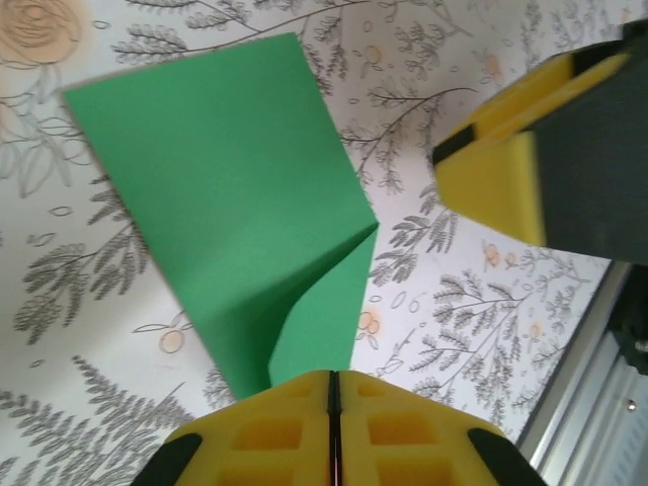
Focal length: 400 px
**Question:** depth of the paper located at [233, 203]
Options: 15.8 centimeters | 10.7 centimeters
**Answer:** 15.8 centimeters

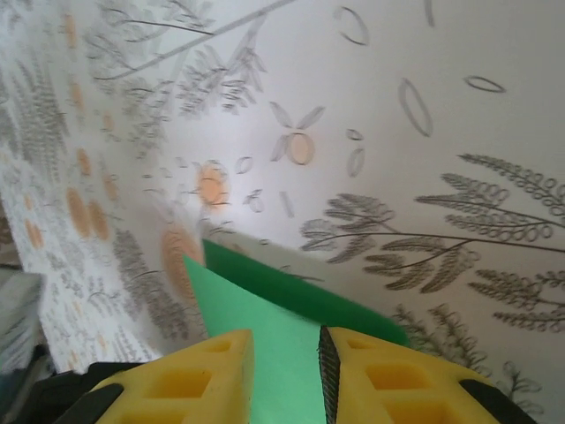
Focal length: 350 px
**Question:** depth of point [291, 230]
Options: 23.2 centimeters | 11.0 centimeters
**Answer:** 11.0 centimeters

